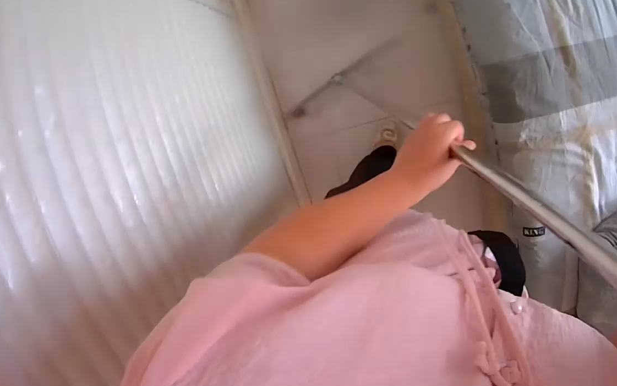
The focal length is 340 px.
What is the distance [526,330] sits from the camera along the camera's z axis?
7.78 inches

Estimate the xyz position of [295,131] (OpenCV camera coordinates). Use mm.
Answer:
(-53, -234, 1279)

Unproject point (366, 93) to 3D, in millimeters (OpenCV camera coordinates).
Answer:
(210, -366, 1192)

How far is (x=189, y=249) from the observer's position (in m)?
0.553

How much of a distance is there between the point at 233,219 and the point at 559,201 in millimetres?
819

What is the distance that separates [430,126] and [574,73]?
1.778ft

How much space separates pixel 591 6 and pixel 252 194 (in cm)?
102.4

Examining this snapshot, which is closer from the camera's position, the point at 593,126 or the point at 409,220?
the point at 409,220

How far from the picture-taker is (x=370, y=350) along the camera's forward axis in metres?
0.169

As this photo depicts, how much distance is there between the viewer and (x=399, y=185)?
0.402 meters

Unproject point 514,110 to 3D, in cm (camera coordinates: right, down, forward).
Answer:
(48.3, -19.1, 67.0)

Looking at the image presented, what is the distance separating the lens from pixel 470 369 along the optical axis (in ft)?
0.531

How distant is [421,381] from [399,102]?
3.742 feet

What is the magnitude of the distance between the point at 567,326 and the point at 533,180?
0.639 metres

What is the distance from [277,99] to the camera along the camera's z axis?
123.7cm

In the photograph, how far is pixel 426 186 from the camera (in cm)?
40.0

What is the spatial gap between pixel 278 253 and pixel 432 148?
22.9 centimetres

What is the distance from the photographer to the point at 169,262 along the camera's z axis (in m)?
0.490

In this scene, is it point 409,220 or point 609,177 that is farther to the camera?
point 609,177

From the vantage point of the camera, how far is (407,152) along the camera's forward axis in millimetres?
408
